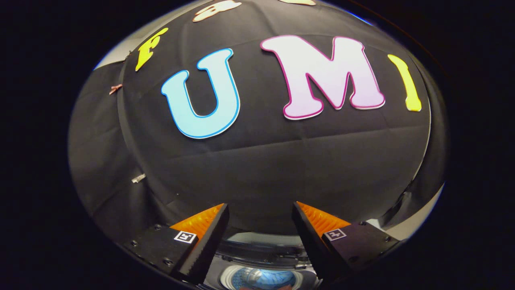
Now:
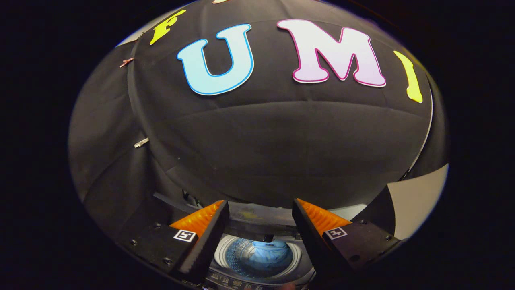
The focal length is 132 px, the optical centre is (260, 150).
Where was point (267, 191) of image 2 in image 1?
[270, 226]
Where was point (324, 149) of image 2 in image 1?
[324, 184]
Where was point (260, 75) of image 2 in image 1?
[248, 114]
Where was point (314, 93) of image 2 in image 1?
[308, 129]
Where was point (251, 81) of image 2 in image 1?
[239, 122]
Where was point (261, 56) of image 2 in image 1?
[247, 90]
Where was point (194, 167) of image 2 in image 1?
[193, 205]
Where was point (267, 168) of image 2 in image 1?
[267, 207]
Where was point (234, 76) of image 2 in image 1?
[221, 117]
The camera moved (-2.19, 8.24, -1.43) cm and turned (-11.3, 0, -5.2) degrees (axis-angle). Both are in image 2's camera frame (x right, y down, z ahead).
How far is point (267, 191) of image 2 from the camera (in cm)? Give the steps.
In image 1: (270, 226)
Lens distortion: too large to triangulate
Depth by eye ≈ 65.3 cm
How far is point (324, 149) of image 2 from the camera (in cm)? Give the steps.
In image 1: (324, 184)
Lens distortion: too large to triangulate
Depth by eye ≈ 46.3 cm
